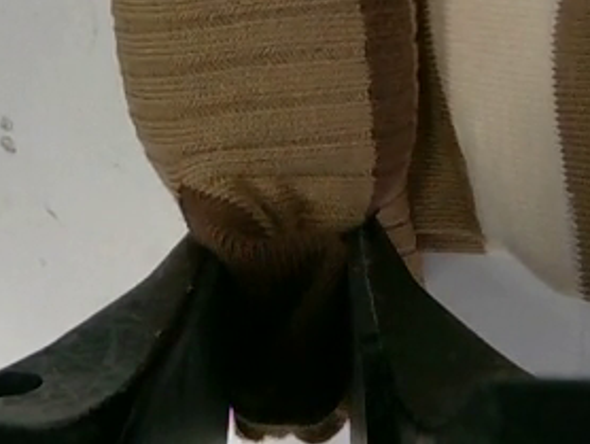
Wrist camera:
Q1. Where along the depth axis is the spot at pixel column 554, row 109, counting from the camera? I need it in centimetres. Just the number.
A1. 12.3

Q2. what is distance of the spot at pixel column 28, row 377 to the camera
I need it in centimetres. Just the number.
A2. 7.5

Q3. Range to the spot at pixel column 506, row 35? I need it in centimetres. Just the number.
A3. 12.3

